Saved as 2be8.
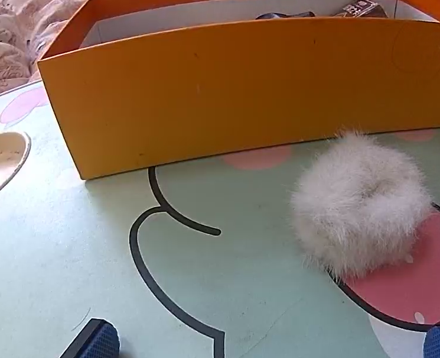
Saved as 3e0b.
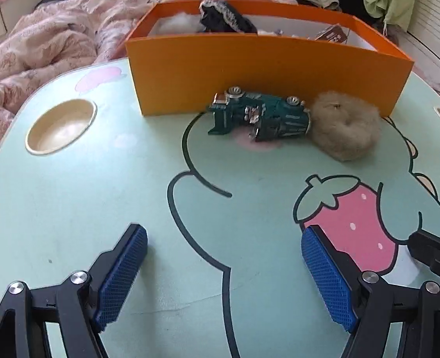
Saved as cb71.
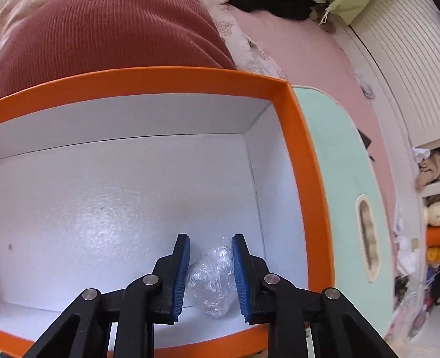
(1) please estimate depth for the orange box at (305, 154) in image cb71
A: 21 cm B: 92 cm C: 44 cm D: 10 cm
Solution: D
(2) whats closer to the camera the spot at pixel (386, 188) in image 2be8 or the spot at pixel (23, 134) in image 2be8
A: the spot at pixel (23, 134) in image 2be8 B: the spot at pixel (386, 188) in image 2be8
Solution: B
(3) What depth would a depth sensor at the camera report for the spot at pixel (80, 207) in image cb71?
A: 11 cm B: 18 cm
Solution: A
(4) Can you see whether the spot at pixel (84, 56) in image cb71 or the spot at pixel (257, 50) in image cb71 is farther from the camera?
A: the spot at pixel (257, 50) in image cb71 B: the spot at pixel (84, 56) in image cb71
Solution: A
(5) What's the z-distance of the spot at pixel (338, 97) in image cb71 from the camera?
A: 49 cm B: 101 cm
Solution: A
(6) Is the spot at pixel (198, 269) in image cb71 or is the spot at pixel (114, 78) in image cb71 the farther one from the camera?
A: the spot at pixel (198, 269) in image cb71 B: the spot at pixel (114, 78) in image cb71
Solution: A
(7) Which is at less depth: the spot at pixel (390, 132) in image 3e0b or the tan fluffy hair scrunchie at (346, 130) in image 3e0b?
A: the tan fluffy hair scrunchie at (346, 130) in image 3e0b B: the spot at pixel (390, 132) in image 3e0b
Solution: A
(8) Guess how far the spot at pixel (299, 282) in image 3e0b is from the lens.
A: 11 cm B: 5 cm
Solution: A
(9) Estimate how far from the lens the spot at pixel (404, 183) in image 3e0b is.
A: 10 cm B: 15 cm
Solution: B
